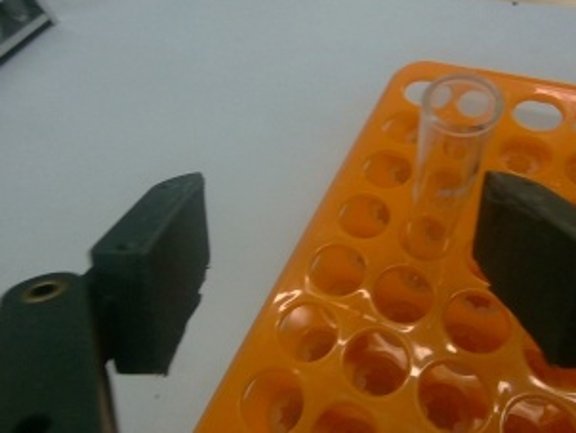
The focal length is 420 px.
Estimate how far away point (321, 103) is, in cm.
25.4
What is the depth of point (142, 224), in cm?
7.6
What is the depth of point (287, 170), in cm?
22.9
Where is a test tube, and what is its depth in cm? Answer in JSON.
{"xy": [462, 102], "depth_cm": 8.4}
